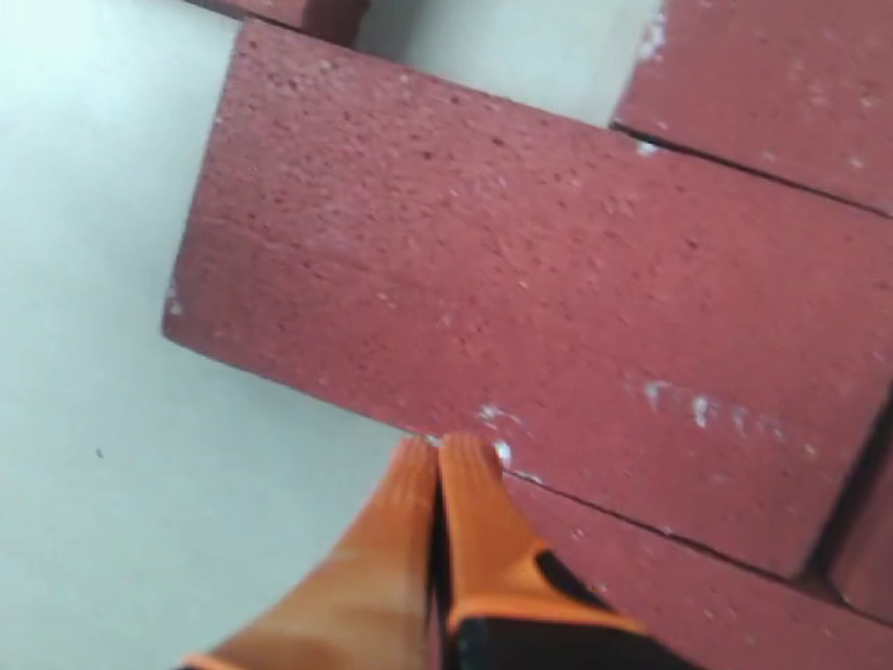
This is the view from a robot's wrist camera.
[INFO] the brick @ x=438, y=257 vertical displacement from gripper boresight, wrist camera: Up 7 millimetres.
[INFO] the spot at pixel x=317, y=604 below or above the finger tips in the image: Below.
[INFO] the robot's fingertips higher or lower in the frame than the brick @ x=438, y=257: Lower.
